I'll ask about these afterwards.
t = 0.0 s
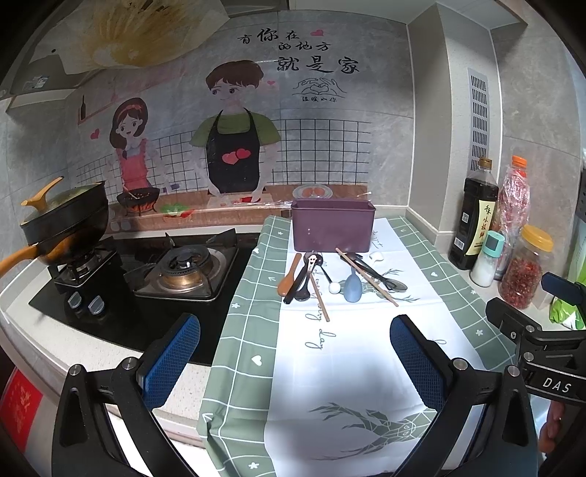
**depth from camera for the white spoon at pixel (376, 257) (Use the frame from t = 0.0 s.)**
Approx. 495 mm

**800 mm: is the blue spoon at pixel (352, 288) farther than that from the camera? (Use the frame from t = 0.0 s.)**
No

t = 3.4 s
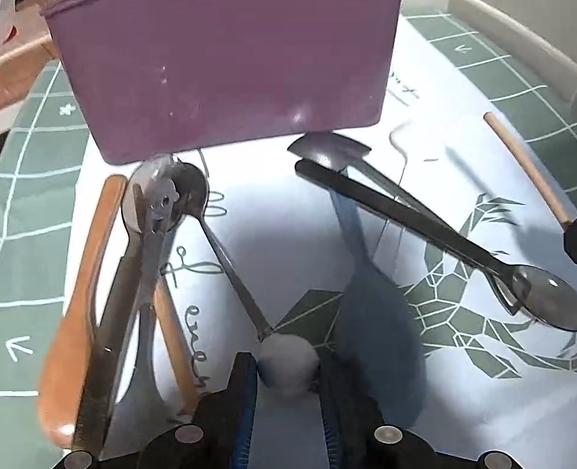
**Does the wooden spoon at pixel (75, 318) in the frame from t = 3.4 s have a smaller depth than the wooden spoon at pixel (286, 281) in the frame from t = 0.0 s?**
Yes

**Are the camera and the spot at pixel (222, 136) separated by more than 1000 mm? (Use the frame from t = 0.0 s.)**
No

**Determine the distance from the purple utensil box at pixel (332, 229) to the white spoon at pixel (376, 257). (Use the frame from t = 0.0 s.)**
Approx. 121 mm

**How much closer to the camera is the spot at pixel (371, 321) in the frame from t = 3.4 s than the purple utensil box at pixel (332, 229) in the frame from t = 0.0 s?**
372 mm

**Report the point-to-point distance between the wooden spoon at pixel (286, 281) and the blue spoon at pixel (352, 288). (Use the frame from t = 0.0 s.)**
Approx. 126 mm

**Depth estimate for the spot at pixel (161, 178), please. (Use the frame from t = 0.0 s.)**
Approx. 631 mm

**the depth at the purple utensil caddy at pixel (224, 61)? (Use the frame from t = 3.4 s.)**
Approx. 172 mm

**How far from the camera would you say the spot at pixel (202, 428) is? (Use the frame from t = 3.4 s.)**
Approx. 79 mm

